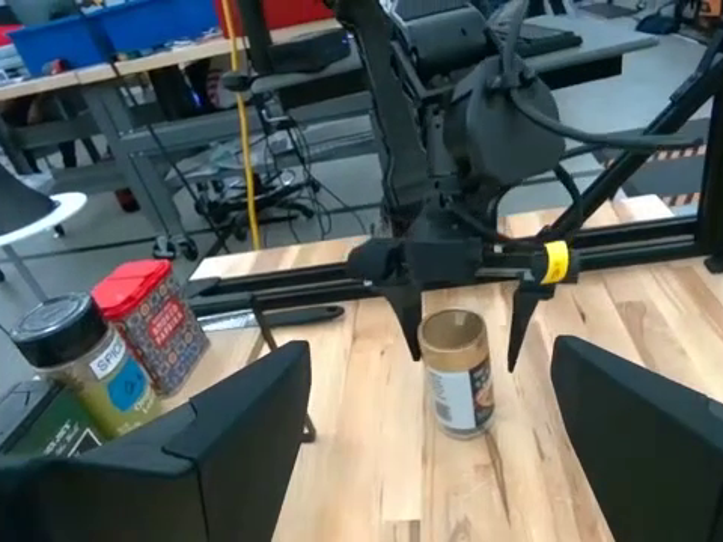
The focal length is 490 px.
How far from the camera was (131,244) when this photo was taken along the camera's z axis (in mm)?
3073

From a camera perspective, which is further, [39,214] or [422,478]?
[39,214]

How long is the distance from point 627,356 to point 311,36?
841 mm

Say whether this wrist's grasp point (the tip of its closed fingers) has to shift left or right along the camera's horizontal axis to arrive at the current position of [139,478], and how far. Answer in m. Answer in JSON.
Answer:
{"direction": "left", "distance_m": 0.039}

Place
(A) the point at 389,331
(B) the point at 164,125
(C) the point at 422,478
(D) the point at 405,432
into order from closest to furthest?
(C) the point at 422,478
(D) the point at 405,432
(A) the point at 389,331
(B) the point at 164,125

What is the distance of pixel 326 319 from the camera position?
0.673 meters

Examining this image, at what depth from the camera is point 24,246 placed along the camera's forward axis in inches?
138.65

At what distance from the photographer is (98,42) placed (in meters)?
2.331

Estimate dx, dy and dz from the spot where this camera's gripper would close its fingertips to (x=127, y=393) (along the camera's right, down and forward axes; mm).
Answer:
(-161, 55, 200)

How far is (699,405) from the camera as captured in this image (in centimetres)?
6.7

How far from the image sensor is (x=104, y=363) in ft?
0.963

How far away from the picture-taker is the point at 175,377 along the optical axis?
37.1 centimetres

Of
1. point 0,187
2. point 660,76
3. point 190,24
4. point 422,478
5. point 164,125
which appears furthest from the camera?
point 660,76

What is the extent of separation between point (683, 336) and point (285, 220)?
8.553ft

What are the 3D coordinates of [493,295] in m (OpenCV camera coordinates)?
(0.173, 0.033, 0.628)

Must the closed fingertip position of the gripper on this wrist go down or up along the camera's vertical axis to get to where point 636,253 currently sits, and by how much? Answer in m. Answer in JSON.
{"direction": "up", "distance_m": 0.043}

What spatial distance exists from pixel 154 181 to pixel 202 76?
24.24 inches

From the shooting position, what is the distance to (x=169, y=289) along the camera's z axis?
37.8 centimetres

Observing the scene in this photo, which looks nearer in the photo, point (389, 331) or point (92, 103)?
point (389, 331)

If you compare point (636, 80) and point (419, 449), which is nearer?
point (419, 449)

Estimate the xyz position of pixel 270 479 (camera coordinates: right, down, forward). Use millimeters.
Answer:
(-15, 34, 80)

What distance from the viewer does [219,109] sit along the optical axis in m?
2.619

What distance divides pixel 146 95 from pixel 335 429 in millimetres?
2676

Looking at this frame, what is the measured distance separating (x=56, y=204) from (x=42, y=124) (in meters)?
1.806

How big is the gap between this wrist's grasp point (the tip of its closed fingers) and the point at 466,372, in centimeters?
31.2

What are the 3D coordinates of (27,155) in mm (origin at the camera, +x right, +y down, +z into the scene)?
(-2228, -771, 3408)

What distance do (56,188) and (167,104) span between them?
3.051ft
